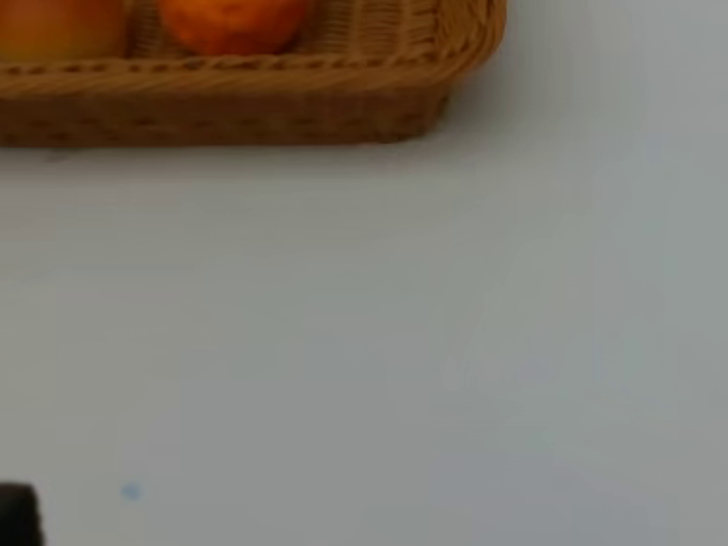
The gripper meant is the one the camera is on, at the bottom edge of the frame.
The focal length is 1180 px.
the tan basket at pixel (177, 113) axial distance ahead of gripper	0.42 meters
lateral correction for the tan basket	left
